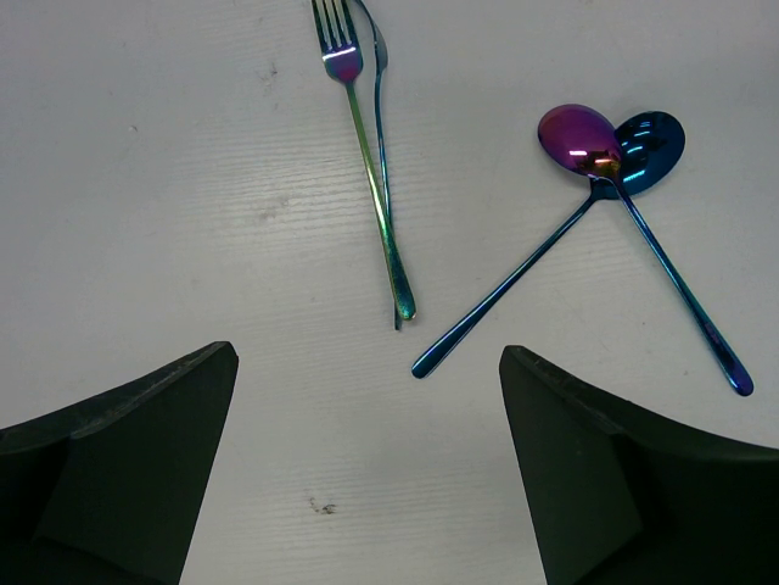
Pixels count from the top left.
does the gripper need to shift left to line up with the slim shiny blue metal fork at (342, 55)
yes

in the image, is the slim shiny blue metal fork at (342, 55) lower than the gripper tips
No.

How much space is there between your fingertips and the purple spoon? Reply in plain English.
8.0 in away.

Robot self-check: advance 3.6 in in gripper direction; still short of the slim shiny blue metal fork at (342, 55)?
yes

